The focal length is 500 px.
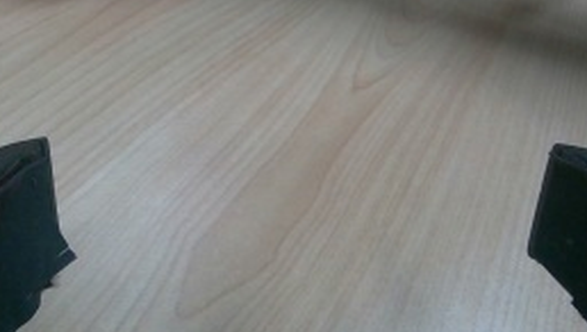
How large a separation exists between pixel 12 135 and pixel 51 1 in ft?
0.311

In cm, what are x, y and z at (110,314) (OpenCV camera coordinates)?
(-5.0, 4.0, 13.2)

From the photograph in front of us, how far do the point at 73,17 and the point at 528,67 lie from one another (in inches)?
8.89

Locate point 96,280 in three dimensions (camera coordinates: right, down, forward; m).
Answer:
(-0.056, 0.033, 0.137)

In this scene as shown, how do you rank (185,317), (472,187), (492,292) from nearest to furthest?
(185,317) < (492,292) < (472,187)

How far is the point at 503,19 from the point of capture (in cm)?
29.0

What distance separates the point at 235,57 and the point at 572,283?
0.167m

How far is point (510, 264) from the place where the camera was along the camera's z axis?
0.168 m

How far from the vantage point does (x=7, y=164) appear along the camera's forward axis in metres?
0.074

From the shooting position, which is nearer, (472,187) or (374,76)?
(472,187)

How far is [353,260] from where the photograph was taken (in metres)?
0.158

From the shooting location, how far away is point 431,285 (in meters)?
0.158

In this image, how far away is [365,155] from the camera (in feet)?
0.631

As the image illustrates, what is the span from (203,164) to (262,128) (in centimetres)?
3.1

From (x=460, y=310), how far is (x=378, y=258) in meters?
0.027

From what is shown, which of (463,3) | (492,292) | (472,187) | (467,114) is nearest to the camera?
(492,292)

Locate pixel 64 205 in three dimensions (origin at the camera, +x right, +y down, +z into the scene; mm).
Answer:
(-73, 13, 152)

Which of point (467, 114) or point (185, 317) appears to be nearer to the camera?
point (185, 317)

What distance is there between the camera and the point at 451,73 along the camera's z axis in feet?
0.792

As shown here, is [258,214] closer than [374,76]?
Yes

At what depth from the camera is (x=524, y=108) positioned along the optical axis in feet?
0.759

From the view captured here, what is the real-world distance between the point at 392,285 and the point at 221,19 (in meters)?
0.156

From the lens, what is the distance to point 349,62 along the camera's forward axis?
0.770 ft
